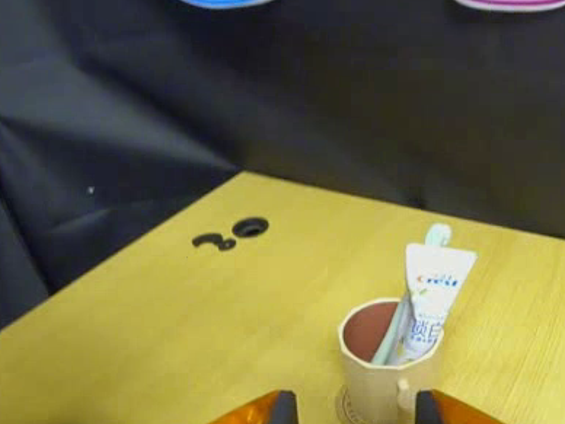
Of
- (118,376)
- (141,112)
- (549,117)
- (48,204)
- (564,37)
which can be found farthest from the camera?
(48,204)

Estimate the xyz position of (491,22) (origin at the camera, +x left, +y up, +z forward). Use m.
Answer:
(-0.185, 0.195, 0.362)

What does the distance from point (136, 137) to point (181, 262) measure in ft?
1.025

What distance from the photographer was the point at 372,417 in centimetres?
33.6

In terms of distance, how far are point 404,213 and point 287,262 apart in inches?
7.16

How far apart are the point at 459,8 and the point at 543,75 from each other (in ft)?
0.352

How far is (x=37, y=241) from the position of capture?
0.903 meters

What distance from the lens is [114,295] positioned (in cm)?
58.8

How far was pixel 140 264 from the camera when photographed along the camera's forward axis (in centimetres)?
64.5

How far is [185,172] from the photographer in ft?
2.741

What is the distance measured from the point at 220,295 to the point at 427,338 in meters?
0.323

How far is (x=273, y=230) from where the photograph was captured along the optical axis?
0.660 meters

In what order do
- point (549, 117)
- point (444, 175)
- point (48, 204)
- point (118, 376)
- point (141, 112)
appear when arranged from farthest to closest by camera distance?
point (48, 204)
point (141, 112)
point (444, 175)
point (118, 376)
point (549, 117)

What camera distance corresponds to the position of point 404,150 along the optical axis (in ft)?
1.798

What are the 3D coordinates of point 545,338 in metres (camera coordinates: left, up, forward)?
(-0.251, -0.146, 0.391)

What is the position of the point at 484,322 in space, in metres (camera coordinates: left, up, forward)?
(-0.200, -0.131, 0.432)

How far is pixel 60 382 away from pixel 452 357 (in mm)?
419

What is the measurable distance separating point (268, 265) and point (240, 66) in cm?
29.3

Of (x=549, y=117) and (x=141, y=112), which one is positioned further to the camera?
(x=141, y=112)

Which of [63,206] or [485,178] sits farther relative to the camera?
[63,206]

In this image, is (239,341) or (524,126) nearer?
(524,126)

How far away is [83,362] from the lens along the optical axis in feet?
1.582

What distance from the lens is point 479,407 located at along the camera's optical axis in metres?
0.348
